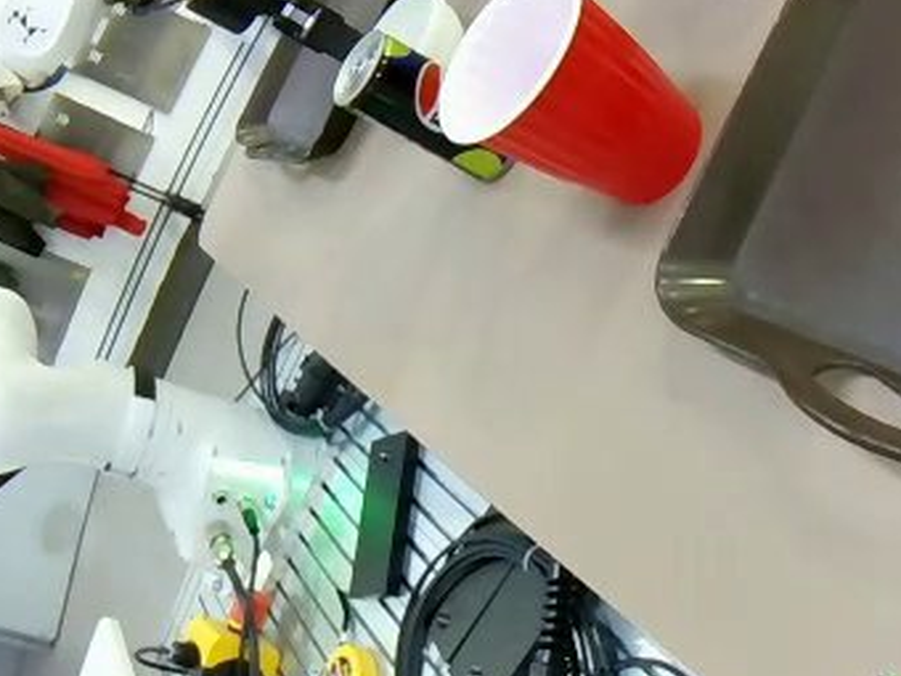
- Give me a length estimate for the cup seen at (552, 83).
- 12.8 centimetres
